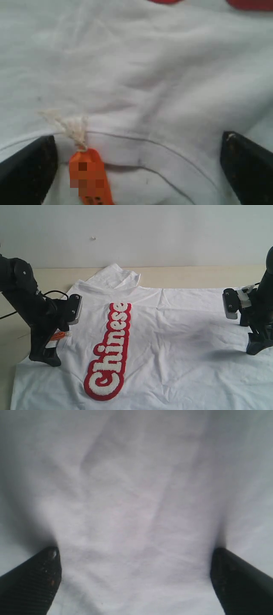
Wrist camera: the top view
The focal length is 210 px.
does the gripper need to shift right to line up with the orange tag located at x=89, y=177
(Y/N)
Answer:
N
